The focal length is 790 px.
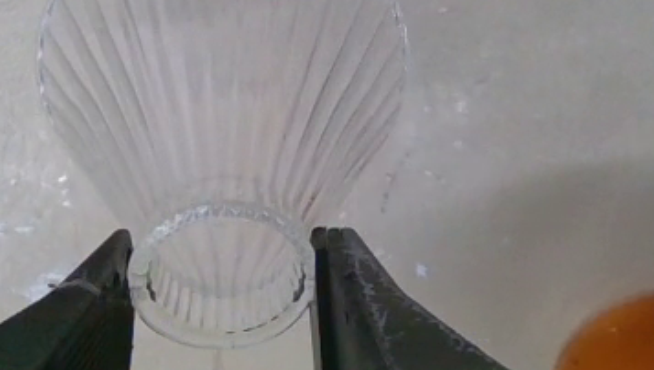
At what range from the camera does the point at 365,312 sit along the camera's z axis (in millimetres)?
105

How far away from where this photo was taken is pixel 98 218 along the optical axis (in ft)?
1.023

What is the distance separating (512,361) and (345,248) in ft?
0.867

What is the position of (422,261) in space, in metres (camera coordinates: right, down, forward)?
(0.040, 0.032, 0.345)

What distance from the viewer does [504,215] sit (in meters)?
0.341

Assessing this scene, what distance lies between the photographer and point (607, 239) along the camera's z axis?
0.355 metres

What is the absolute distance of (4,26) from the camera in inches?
10.71

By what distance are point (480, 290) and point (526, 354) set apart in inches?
1.76

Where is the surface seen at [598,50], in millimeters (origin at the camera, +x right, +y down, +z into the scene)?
(107, -54, 314)

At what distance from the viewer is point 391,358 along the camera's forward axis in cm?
8.9

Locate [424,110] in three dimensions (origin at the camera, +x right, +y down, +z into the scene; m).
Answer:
(0.038, -0.030, 0.313)

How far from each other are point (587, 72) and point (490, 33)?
0.045 metres

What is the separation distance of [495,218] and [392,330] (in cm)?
25.2

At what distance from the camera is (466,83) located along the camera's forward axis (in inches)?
12.24

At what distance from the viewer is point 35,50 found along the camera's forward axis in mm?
278

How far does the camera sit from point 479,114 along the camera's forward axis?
0.318m
